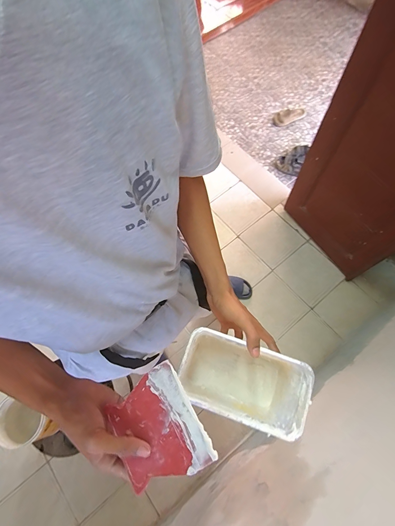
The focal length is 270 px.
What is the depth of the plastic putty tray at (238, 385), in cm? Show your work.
Edge pixels: (181, 360), (309, 407)
Physical span: about 23.8 cm
Apparent span = sqrt((309 - 181)^2 + (407 - 360)^2) = 136 px
Depth = focal length * physical span / apparent span = 270 * 23.8 / 136 = 47.2 cm
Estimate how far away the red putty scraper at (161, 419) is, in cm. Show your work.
Edge pixels: (143, 375), (194, 474)
Physical span: about 13.9 cm
Apparent span = sqrt((194 - 143)^2 + (474 - 375)^2) = 111 px
Depth = focal length * physical span / apparent span = 270 * 13.9 / 111 = 33.8 cm
